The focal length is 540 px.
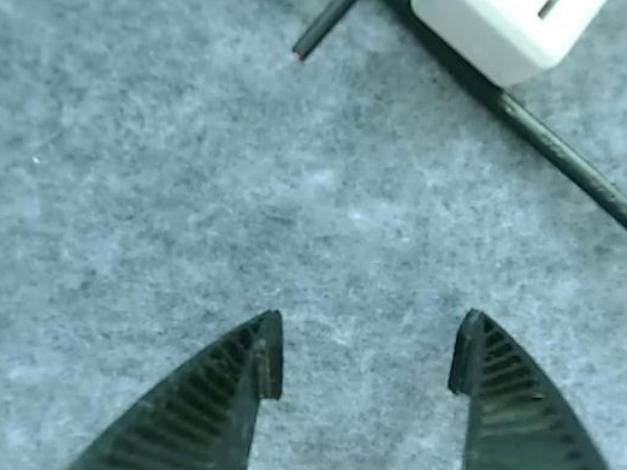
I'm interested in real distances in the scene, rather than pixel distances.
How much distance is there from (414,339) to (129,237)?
0.08 metres

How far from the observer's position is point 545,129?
5.41 inches

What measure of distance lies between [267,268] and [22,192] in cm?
6.8

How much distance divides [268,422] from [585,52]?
133 mm

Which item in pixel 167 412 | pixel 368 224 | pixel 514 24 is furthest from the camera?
pixel 368 224

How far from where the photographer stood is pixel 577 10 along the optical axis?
118 mm

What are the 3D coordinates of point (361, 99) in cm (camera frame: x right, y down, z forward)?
(1.3, -3.7, 14.5)

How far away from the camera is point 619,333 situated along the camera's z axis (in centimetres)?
15.0

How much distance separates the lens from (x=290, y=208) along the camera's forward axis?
0.15 meters

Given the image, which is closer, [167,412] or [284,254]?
[167,412]

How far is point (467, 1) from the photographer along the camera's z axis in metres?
0.12

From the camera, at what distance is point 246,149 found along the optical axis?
146mm

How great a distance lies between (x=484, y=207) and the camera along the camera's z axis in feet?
0.48

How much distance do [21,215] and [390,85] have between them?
104 mm

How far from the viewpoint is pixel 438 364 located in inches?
5.94

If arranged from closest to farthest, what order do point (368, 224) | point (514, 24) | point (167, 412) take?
1. point (167, 412)
2. point (514, 24)
3. point (368, 224)

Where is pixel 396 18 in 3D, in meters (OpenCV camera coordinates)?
(0.022, -0.058, 0.144)

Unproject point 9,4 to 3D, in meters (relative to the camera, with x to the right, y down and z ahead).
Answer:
(-0.079, -0.060, 0.143)

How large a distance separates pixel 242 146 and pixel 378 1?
0.05 metres

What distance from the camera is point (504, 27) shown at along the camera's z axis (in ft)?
0.39

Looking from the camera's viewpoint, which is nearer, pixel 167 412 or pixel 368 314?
pixel 167 412

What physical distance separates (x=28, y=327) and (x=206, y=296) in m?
0.05
